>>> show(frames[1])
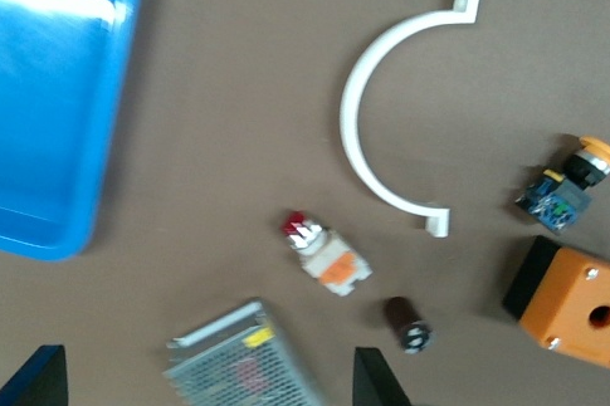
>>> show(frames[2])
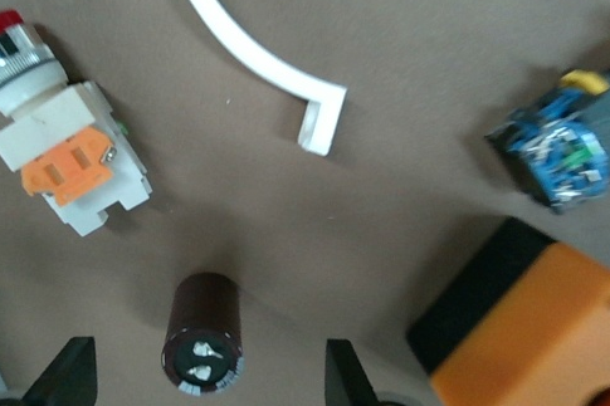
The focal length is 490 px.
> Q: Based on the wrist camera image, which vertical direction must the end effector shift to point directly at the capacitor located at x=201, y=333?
up
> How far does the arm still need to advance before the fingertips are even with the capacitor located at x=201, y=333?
roughly 0.010m
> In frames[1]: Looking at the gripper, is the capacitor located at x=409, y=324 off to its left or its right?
right
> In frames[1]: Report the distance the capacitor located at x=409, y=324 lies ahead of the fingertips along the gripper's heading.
roughly 0.234m
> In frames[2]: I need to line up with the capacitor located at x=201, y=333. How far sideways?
0.003m to the left
